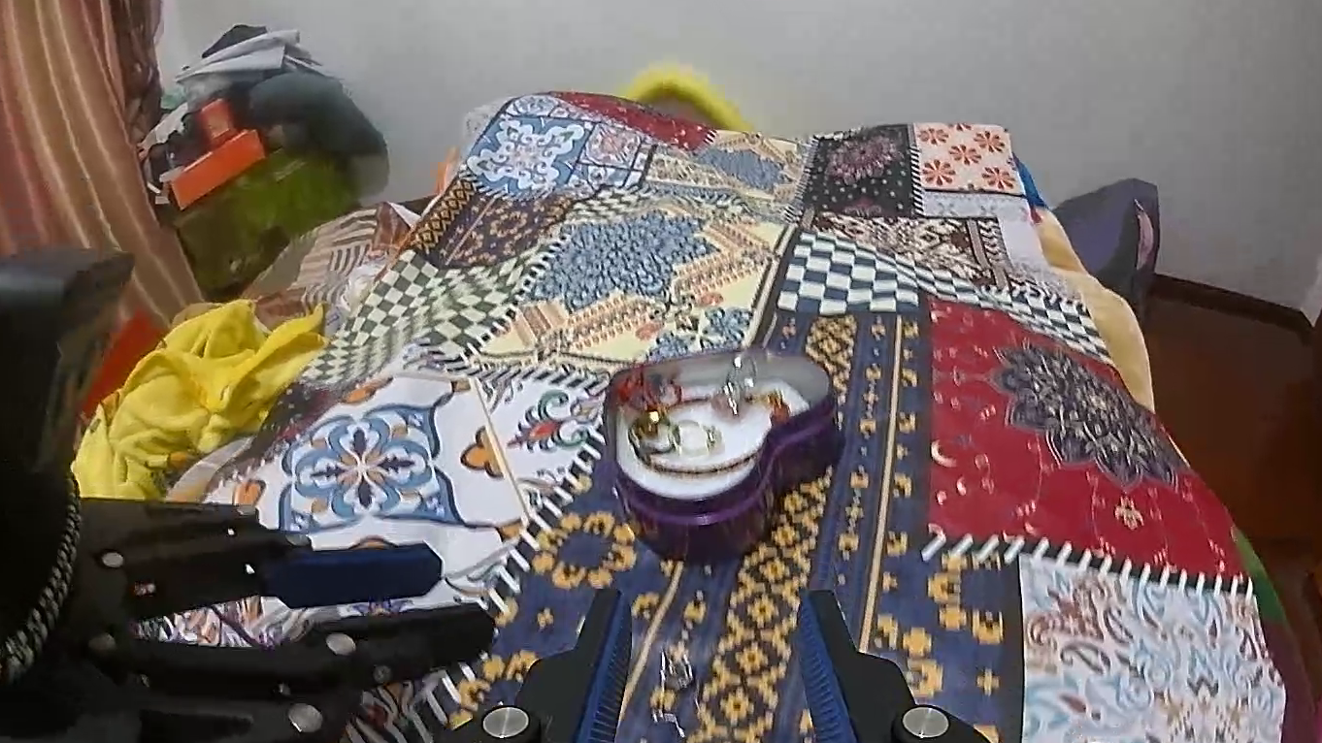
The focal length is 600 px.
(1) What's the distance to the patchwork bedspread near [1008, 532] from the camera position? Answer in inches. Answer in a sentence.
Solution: The camera sees the patchwork bedspread near [1008, 532] at a depth of 8.1 in.
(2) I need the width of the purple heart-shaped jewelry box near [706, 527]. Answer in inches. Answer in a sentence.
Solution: The purple heart-shaped jewelry box near [706, 527] has a width of 3.7 in.
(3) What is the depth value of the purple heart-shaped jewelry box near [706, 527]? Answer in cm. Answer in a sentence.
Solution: Seen from the camera, the purple heart-shaped jewelry box near [706, 527] lies at a depth of 20.9 cm.
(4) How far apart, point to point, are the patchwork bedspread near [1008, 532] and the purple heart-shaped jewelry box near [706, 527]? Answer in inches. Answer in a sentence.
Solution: The distance from the patchwork bedspread near [1008, 532] to the purple heart-shaped jewelry box near [706, 527] is 4.5 in.
